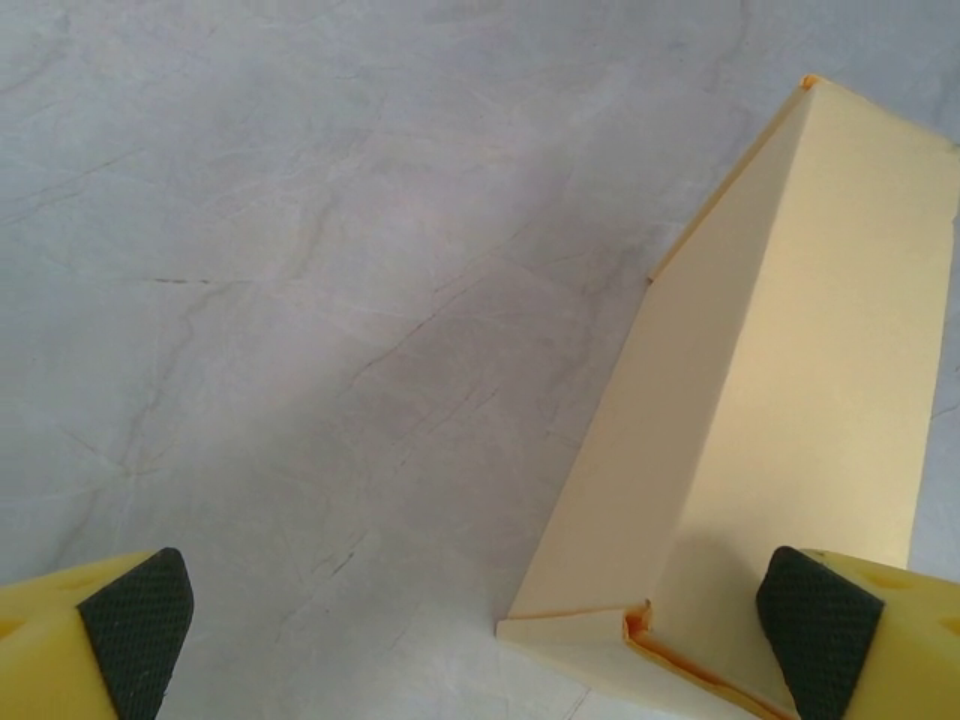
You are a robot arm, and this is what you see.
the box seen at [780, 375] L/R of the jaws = right
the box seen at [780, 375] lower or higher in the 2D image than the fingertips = higher
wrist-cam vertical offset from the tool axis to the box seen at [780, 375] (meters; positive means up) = 0.022
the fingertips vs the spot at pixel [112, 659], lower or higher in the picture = higher
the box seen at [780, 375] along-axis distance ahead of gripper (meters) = 0.029
